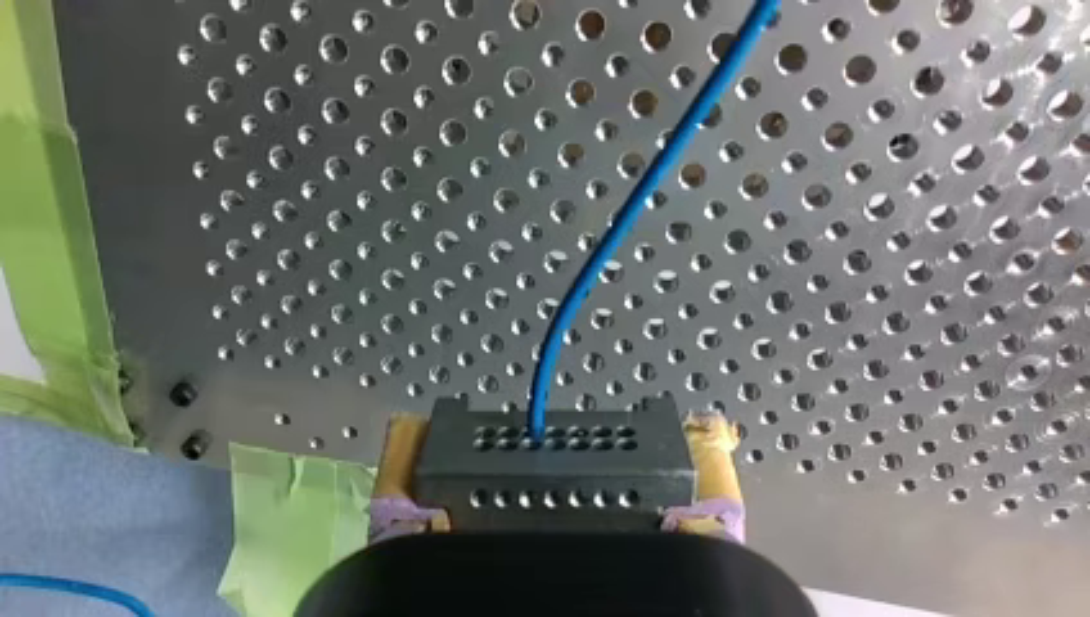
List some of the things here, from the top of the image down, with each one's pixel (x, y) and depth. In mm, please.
1. perforated metal plate: [317, 222]; 281 mm
2. green masking tape: [47, 242]; 305 mm
3. green masking tape: [294, 518]; 365 mm

